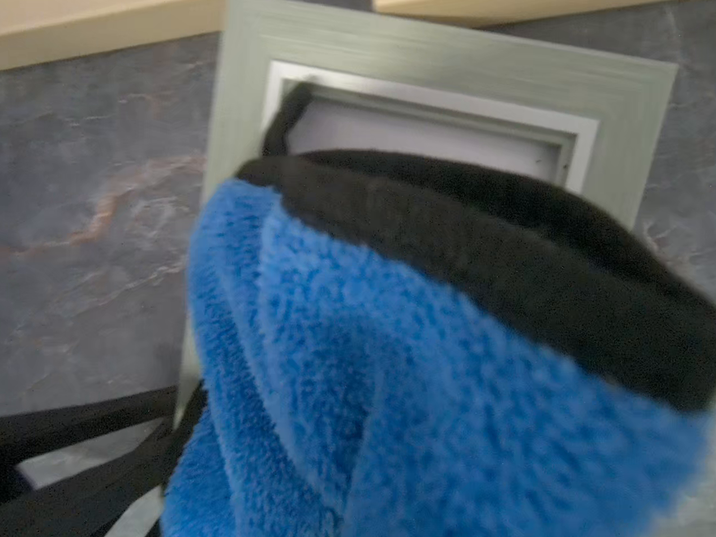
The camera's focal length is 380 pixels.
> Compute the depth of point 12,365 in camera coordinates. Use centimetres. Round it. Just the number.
20
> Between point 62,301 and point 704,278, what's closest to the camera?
point 704,278
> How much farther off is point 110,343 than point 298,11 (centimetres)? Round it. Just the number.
6
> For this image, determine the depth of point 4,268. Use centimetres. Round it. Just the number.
20
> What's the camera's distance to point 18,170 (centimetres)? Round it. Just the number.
19
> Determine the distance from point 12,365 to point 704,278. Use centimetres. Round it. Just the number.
31
